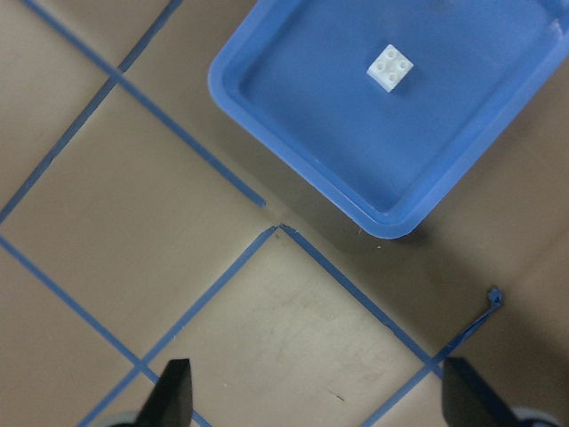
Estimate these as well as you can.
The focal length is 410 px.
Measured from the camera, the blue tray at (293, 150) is 0.39m away.
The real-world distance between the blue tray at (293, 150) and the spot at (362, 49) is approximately 0.12m.
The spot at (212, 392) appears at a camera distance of 0.47m.
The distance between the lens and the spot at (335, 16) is 0.41m.
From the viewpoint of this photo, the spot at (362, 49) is 0.41m away.
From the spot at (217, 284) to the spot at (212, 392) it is 0.12m.
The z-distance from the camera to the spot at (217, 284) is 0.45m.
